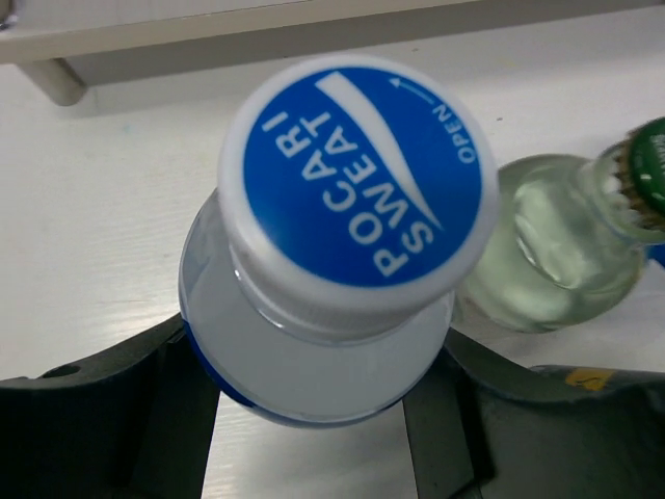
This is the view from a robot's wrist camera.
Relative to the camera, the surface at (160, 339) sits at a depth of 9.6 cm.
Along the camera's viewing axis, the surface at (649, 110) is 28.9 cm out.
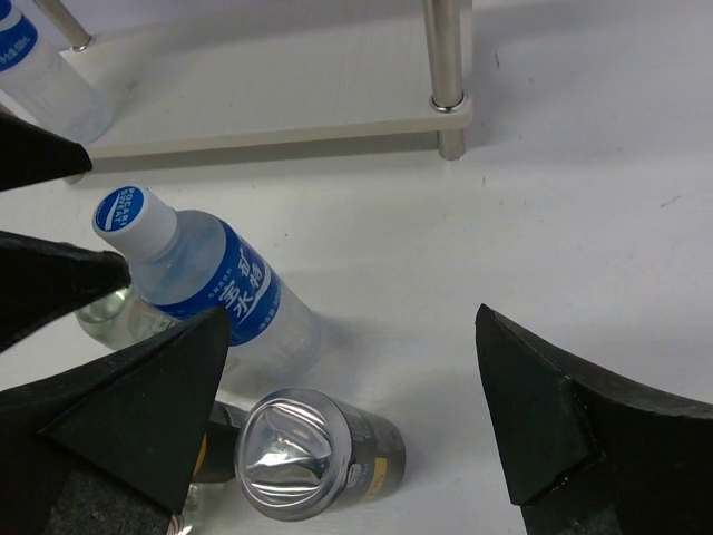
Relative to the camera, the surface at (254, 314) sits at a depth of 25.9 cm.
Along the camera's viewing axis, the surface at (696, 381) is 29.5 cm out.
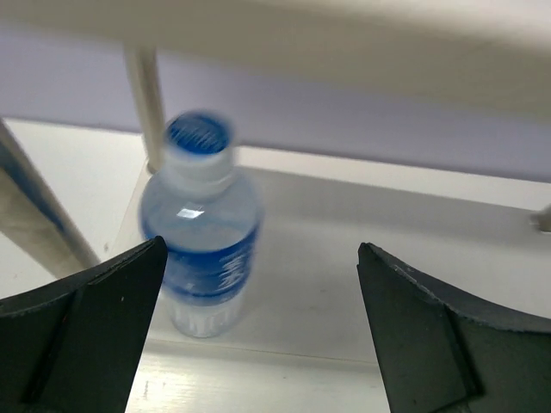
Relative to the camera, the surface at (146, 379) sits at a depth of 32.2 cm.
Along the camera's viewing axis, the surface at (362, 106) is 42.9 cm out.
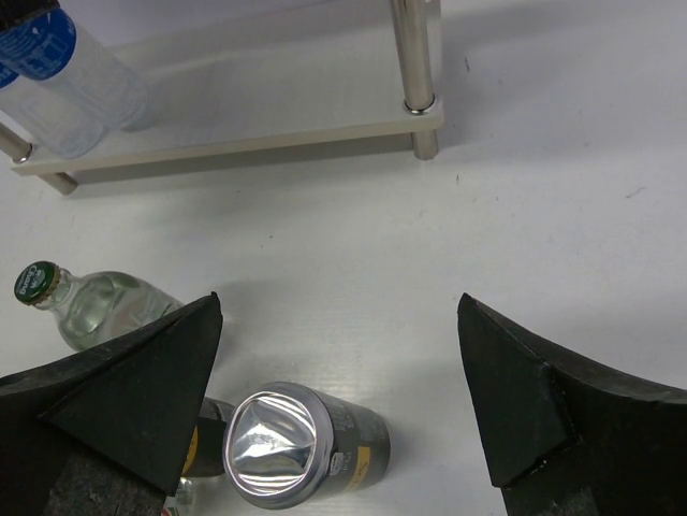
Relative to the camera, the surface at (130, 485) sits at a depth of 9.2 cm.
Along the camera's viewing axis, the surface at (143, 15) is 60.9 cm out.
